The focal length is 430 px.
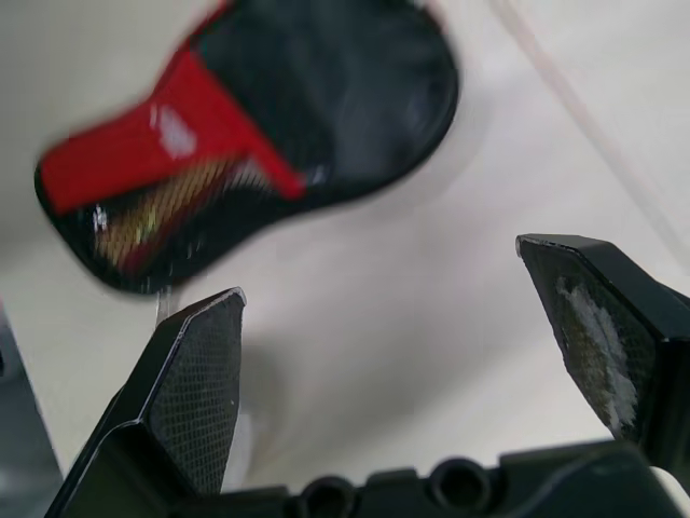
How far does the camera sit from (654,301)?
6.3 centimetres

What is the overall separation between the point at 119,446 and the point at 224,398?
28 millimetres

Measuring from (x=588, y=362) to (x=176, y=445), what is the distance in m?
0.073

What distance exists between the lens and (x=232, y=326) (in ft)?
0.324

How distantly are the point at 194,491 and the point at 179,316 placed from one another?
0.031m

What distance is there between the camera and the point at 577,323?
0.080 metres

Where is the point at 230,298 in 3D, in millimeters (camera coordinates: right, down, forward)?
(-26, 9, 100)

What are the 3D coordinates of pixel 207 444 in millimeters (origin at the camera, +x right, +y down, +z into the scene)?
(-23, 33, 75)

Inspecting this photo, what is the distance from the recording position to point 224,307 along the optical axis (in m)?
0.096

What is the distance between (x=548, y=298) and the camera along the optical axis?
92 mm

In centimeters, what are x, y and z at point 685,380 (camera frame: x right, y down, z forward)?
(4.8, 1.7, 5.8)

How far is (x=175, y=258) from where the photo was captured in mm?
241

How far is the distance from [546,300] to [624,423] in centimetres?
3.1

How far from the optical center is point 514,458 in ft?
0.184

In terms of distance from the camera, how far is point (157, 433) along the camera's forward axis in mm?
62

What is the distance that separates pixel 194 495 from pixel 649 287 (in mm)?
79

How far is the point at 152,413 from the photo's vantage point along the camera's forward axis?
0.061 metres
